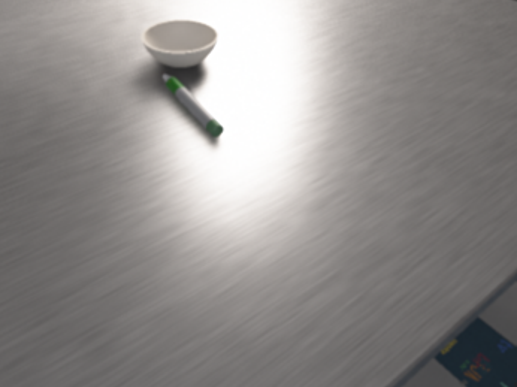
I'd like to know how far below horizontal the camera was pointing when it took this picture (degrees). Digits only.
43
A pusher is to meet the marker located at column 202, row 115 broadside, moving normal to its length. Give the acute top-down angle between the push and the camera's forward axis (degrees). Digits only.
56
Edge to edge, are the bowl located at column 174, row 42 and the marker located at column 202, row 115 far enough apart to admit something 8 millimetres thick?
Yes
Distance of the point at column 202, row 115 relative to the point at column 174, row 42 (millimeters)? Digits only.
168
